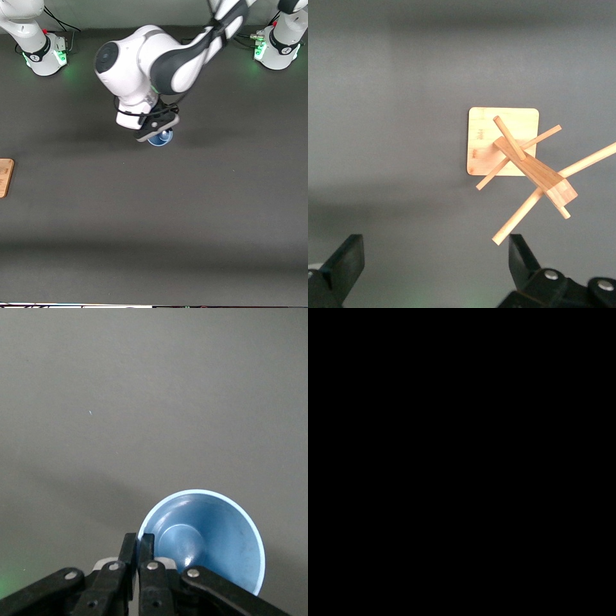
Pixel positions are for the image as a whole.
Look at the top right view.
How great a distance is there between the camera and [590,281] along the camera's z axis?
10.3 centimetres

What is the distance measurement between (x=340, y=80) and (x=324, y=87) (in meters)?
0.04

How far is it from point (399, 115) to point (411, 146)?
7.8 cm

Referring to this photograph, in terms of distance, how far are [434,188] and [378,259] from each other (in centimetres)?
25.0

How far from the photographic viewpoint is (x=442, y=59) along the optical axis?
0.56 m

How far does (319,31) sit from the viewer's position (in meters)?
0.53

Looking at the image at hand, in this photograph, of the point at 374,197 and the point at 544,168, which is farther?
the point at 374,197

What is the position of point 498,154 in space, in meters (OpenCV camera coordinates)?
(0.085, 0.001, 0.595)

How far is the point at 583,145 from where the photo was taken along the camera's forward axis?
612 mm

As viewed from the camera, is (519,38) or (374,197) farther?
(374,197)

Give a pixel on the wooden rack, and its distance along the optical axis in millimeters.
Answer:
[523,163], 361 millimeters

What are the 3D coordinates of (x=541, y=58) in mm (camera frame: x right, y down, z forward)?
(177, -214, 566)

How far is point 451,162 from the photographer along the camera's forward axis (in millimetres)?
602

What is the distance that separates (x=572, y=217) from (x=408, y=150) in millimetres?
448

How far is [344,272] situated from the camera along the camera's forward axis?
0.12 meters

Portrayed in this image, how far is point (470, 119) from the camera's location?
574 millimetres

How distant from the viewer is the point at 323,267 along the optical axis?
11.4 centimetres

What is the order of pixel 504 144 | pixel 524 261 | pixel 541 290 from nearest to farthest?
1. pixel 541 290
2. pixel 524 261
3. pixel 504 144
